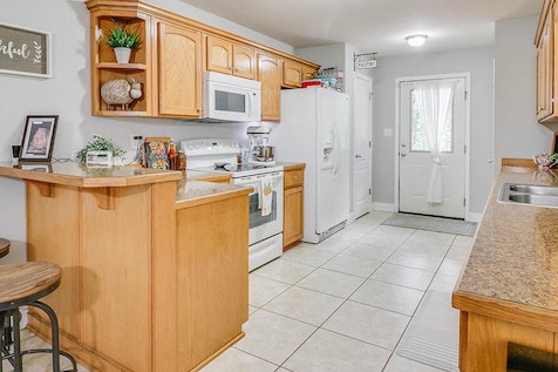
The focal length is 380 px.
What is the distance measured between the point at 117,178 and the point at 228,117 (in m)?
2.13

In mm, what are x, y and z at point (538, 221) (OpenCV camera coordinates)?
(1029, 138, 1512)

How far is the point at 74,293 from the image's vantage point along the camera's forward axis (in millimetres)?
2056

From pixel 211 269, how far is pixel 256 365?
22.5 inches

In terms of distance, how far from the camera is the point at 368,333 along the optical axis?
238 cm

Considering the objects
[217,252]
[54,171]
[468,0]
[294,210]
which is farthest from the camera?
[294,210]

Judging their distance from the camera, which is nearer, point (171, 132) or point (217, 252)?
point (217, 252)

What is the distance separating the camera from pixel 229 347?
220cm

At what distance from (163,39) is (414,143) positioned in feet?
13.7

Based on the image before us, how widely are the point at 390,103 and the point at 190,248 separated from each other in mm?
4773

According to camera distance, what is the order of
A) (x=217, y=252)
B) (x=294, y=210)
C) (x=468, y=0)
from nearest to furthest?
1. (x=217, y=252)
2. (x=468, y=0)
3. (x=294, y=210)

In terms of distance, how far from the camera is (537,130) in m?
3.80

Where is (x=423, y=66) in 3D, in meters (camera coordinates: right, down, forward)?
(2.13, -1.76, 5.54)

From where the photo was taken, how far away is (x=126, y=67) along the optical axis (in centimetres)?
270

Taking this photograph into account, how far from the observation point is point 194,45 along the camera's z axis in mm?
3132

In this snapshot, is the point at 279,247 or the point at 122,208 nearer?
the point at 122,208

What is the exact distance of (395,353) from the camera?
2.16 m

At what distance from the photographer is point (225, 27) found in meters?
3.93

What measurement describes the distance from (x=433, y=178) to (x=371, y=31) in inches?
95.3

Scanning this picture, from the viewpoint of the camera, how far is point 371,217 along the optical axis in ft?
18.5

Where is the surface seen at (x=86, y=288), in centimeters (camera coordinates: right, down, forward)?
(-102, 54, 199)

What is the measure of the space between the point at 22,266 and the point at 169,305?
663 mm

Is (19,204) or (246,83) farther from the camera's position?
(246,83)
